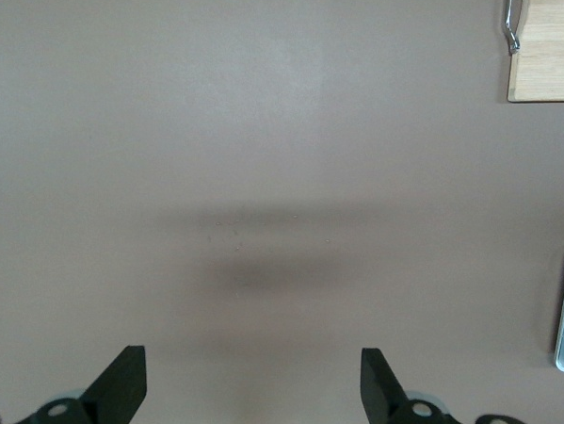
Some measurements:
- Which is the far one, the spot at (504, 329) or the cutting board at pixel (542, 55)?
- The spot at (504, 329)
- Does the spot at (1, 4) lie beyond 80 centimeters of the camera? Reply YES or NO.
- NO
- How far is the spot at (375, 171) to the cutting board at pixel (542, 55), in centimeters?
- 26 centimeters
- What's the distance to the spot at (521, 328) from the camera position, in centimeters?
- 57 centimeters
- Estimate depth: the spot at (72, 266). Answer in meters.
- 0.54 meters
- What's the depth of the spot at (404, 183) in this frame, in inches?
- 20 inches
